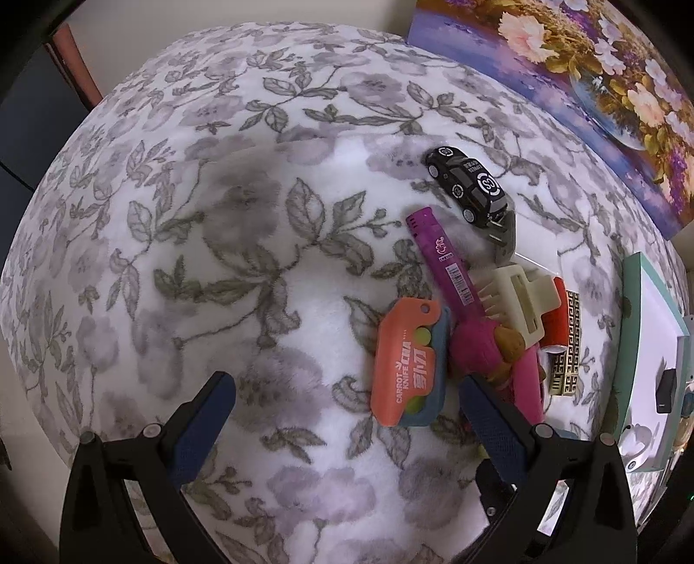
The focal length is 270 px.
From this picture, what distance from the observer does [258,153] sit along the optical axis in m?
0.176

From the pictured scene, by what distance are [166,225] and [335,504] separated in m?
0.230

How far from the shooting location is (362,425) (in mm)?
144

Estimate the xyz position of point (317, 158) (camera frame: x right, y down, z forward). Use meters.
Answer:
(-0.021, -0.102, 0.175)

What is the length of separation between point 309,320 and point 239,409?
7.0cm

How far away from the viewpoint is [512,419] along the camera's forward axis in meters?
0.069

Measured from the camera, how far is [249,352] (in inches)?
5.91

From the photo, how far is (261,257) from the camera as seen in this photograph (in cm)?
16.3

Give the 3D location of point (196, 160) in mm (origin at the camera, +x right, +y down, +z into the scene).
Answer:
(-127, -117, 179)

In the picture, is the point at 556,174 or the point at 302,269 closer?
the point at 302,269

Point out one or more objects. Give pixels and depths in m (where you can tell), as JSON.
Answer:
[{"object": "cream clip", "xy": [516, 300], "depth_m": 0.132}, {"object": "flower painting", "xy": [586, 83]}, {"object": "orange carrot-knife toy", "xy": [410, 362], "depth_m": 0.132}, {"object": "black toy car", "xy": [469, 185], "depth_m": 0.158}, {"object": "purple pen", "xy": [443, 260], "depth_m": 0.157}]

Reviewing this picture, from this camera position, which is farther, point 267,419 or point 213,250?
point 213,250

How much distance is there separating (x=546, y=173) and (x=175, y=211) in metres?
0.330

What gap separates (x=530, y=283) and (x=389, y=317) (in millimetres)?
100

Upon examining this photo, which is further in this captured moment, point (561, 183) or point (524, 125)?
point (524, 125)

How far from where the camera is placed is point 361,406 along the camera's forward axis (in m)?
0.146

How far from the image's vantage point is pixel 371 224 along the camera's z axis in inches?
6.72

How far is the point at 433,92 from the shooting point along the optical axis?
211 millimetres
